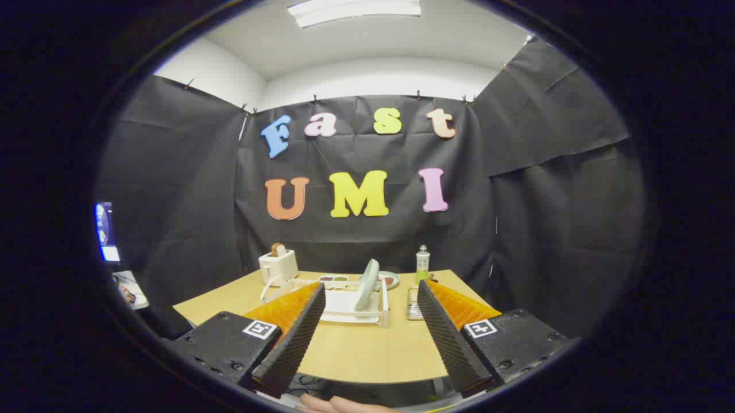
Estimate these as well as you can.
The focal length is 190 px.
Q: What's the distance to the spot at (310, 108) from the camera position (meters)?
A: 1.106 m
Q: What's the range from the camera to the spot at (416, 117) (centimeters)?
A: 113.5 cm
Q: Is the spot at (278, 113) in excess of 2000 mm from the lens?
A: no
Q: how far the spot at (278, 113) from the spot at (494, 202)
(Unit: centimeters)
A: 174.4 cm
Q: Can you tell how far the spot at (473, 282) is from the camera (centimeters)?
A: 105.3 cm
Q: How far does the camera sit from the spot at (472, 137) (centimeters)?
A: 110.4 cm
